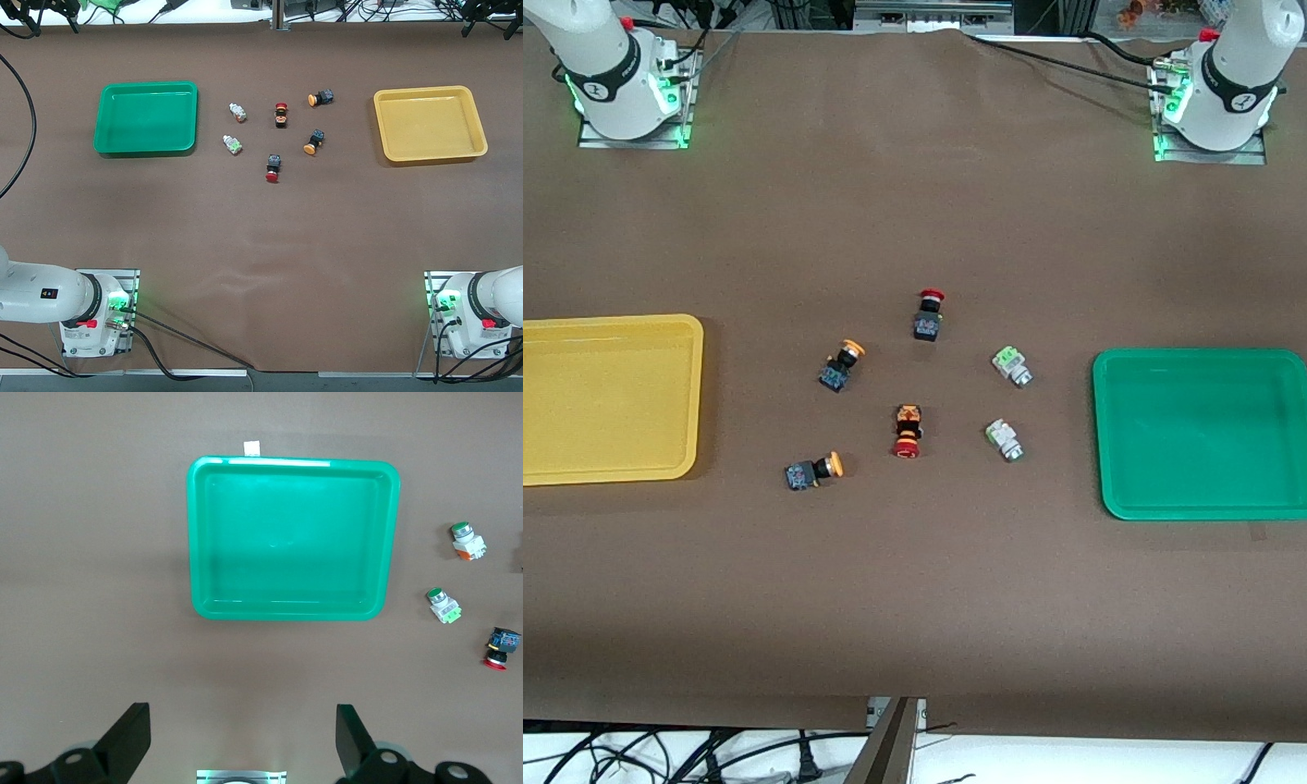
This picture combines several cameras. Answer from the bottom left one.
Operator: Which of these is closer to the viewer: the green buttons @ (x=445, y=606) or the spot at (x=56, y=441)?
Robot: spot at (x=56, y=441)
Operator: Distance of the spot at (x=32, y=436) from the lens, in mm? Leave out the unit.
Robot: 477
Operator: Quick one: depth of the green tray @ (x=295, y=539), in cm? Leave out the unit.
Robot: 54.0
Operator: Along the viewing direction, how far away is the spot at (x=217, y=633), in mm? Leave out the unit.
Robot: 584
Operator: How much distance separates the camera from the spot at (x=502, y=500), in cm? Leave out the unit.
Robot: 53.5
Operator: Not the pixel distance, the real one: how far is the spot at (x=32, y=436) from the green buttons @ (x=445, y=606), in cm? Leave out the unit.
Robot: 72.9
